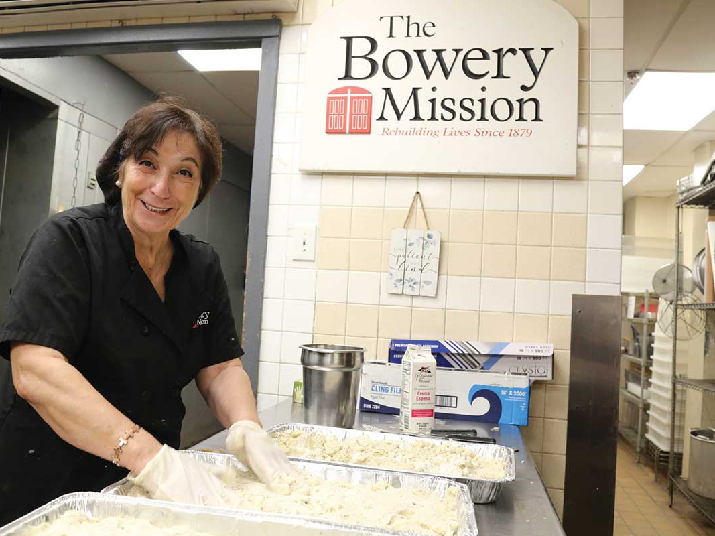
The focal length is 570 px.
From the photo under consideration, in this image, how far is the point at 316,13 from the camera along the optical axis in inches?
96.9

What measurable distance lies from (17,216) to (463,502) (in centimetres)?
361

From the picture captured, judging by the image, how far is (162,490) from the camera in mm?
1027

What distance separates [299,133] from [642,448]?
5073 mm

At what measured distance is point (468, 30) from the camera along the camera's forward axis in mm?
2296

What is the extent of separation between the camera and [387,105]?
2337 mm

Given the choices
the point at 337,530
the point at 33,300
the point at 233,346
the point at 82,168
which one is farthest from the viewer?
the point at 82,168

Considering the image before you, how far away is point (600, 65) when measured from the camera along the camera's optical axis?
2.24 m

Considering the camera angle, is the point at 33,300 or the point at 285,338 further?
the point at 285,338

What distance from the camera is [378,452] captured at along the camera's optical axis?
1375 mm

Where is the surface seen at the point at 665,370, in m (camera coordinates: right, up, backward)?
(2.71, -0.91, -5.03)

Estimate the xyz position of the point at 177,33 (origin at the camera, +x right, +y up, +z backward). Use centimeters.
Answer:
(-79, 104, -253)

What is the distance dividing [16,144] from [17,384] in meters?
3.06

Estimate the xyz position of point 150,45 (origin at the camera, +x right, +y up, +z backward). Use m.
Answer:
(-0.94, 1.01, -2.60)

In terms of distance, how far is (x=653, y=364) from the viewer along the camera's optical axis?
5.33 m

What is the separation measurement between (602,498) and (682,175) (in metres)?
5.73

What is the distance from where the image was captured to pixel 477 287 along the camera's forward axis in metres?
2.25

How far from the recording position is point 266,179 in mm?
2432

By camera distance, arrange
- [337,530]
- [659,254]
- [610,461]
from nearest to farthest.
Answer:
1. [337,530]
2. [610,461]
3. [659,254]

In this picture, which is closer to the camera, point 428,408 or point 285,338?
point 428,408

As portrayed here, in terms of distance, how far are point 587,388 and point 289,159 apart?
4.88 feet

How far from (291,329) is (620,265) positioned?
1327mm

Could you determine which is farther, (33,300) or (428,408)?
(428,408)
